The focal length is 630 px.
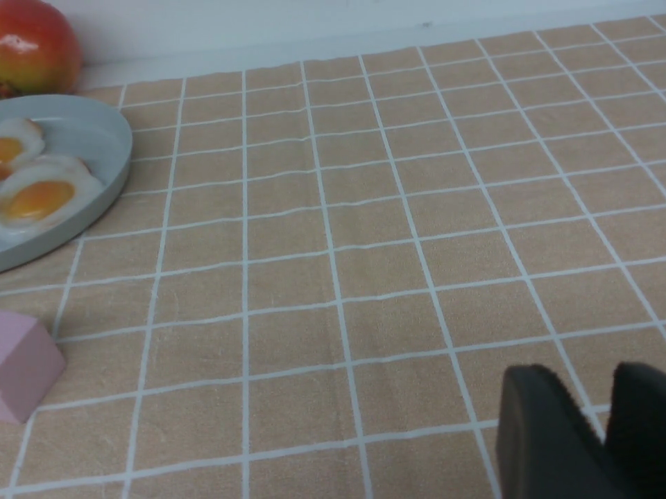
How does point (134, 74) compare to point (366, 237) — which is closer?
point (366, 237)

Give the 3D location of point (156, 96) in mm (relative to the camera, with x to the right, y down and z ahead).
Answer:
(-136, -118, 488)

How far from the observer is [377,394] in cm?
26.5

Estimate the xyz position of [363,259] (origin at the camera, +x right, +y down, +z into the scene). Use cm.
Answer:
(1.6, 0.5, 33.0)

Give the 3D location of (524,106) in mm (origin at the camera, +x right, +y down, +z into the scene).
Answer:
(130, -97, 430)

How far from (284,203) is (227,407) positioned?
0.472 ft

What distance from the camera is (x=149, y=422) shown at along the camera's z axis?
266 mm

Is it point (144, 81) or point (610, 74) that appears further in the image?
point (144, 81)

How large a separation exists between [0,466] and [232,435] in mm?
96

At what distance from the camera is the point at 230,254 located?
34.4 centimetres

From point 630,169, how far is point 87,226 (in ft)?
1.038

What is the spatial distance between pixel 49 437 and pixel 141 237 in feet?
0.428

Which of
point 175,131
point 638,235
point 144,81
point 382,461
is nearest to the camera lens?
point 382,461

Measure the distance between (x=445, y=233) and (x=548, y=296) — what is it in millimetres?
67

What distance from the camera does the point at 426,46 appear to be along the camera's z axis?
511mm

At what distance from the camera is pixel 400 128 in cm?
42.4

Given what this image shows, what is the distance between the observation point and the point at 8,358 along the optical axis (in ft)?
0.849

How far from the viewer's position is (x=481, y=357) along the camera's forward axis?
275mm

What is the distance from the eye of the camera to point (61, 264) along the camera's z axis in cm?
35.0

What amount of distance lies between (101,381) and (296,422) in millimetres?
95

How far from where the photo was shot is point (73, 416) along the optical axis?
0.893 ft

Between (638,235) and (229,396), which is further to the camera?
(638,235)

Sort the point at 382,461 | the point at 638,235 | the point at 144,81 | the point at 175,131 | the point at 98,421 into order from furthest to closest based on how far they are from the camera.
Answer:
1. the point at 144,81
2. the point at 175,131
3. the point at 638,235
4. the point at 98,421
5. the point at 382,461
